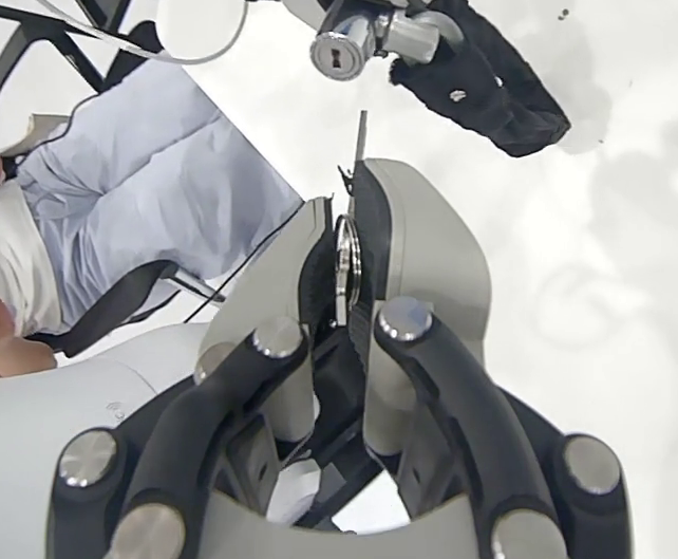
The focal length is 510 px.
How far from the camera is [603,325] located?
40.0 centimetres

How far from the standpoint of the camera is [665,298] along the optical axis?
369 millimetres

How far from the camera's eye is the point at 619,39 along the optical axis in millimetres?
349

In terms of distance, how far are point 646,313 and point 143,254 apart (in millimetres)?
686

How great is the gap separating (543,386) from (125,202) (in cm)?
66.3

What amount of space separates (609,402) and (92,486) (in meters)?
0.424

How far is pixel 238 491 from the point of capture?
0.081 m

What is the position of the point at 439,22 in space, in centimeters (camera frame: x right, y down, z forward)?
(3.2, -8.4, 15.4)

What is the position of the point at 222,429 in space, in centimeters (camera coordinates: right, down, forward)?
(-1.7, 2.1, 7.7)

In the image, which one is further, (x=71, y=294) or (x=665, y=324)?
(x=71, y=294)

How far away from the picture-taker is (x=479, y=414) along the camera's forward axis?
76 millimetres

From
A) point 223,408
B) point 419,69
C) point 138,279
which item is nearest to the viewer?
point 223,408

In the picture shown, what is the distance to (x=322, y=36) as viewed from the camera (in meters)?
0.144

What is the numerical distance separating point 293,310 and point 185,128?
74.8cm

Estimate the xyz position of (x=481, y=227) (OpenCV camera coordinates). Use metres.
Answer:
(0.125, -0.045, 0.444)

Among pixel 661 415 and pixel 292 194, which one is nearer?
pixel 661 415

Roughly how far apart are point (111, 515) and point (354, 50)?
12.8cm

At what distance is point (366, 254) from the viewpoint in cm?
11.2

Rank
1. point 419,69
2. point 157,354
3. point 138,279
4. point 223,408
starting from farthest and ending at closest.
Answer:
point 138,279, point 157,354, point 419,69, point 223,408

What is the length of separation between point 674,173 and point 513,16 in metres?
0.181

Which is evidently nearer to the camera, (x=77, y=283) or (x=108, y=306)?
(x=108, y=306)

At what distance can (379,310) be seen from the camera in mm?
91

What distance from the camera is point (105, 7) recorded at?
3.394 ft
